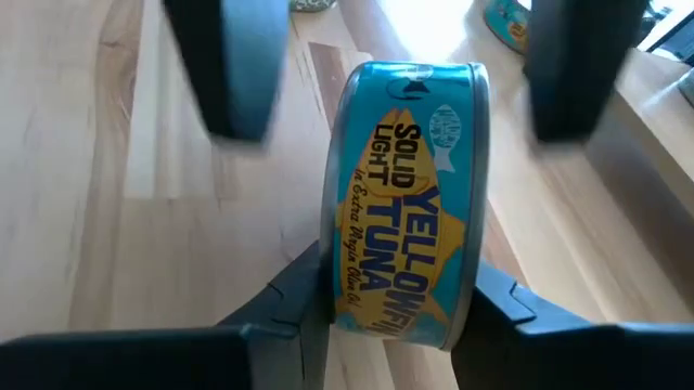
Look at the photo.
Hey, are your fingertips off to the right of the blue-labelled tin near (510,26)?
no
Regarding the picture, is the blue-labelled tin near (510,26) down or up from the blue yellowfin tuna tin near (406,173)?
up
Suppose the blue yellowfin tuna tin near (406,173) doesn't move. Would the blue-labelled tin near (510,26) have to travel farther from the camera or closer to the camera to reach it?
closer
